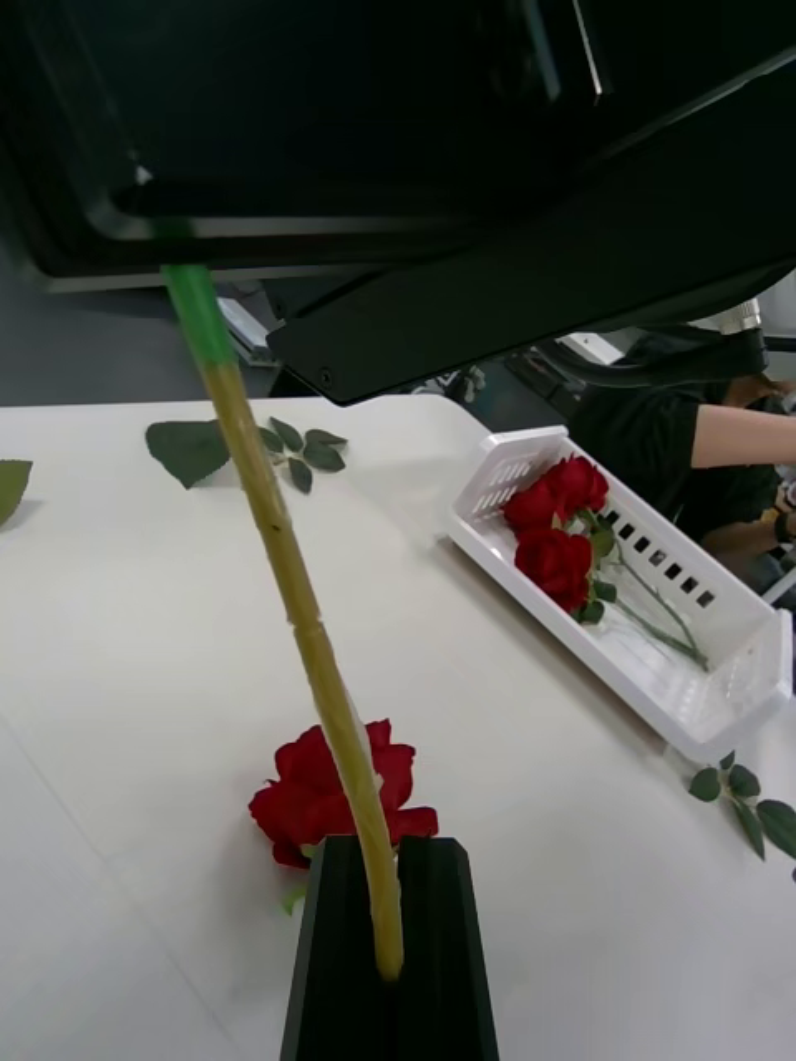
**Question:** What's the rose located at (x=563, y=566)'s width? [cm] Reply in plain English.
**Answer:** A gripper closing on the rose located at (x=563, y=566) needs an opening of about 7.5 centimetres.

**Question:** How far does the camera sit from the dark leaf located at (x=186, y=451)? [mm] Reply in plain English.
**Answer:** The distance between the lens and the dark leaf located at (x=186, y=451) is 558 millimetres.

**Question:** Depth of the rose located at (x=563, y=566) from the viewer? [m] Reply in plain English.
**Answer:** Along the camera's viewing axis, the rose located at (x=563, y=566) is 0.663 metres out.

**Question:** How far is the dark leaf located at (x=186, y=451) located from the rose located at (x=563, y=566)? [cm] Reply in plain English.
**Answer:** The dark leaf located at (x=186, y=451) and the rose located at (x=563, y=566) are 38.0 centimetres apart.

